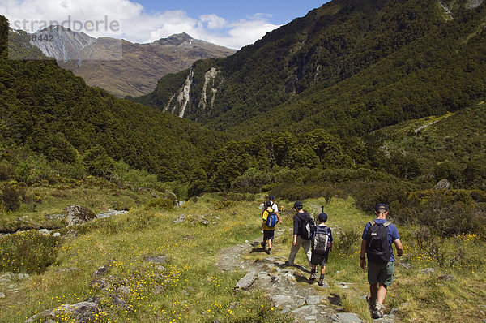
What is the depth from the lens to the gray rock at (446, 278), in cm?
659.4
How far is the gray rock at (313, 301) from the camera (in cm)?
622.7
